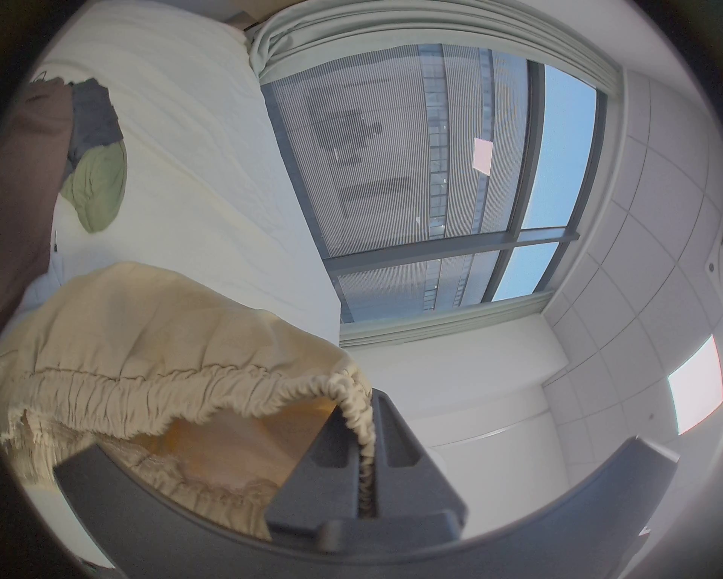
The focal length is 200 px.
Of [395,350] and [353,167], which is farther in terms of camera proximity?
[395,350]

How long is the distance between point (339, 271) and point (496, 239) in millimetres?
1331

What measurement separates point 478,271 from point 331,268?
1350 mm

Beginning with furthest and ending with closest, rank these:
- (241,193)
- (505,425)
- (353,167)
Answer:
(505,425)
(353,167)
(241,193)

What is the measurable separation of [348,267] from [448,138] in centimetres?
110.9

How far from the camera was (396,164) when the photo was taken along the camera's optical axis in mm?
1059

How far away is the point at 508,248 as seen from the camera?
1403mm

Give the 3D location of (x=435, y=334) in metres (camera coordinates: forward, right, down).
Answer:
(2.043, 0.824, 0.485)

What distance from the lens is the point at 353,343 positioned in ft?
6.65

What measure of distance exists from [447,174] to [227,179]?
1.23 metres

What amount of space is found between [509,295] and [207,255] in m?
2.57

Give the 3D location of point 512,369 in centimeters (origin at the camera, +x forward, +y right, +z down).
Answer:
(176.9, 170.8, 89.8)

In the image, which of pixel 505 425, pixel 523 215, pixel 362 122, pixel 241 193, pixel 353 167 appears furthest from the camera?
pixel 505 425

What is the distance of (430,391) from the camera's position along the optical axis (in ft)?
6.16

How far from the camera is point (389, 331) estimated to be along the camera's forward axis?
191.1cm

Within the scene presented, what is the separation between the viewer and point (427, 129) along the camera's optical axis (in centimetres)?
89.4

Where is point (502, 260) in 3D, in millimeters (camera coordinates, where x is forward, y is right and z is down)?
(1525, 1279, -269)

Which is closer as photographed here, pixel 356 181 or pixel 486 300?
pixel 356 181

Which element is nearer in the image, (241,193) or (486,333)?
(241,193)

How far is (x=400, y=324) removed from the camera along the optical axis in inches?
73.35

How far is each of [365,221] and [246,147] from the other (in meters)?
0.93

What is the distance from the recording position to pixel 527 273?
1.70 m

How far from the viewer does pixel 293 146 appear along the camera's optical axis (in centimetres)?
93.4
